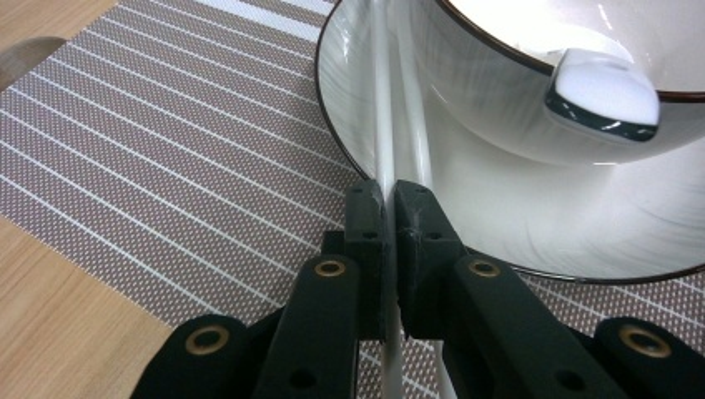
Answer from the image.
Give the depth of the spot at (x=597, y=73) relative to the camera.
6.3 centimetres
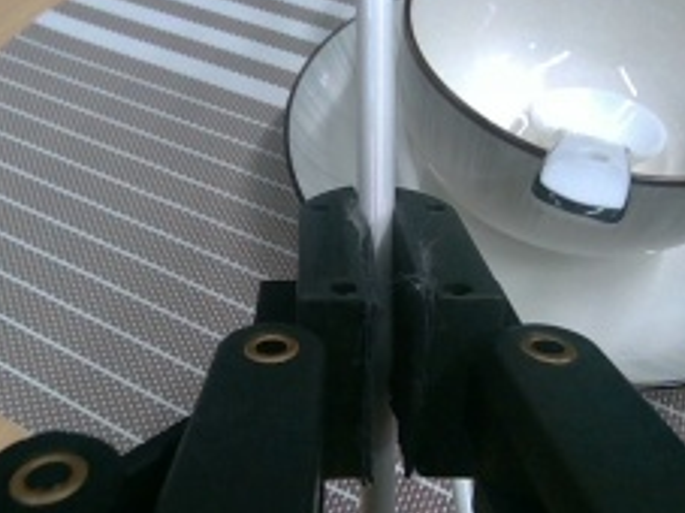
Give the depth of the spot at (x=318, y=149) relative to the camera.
21.9 centimetres
